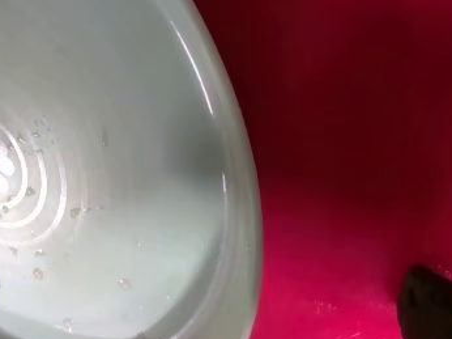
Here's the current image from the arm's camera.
Does the ray from the fingers go within 3 cm of the plate located at x=29, y=144?
=> No.
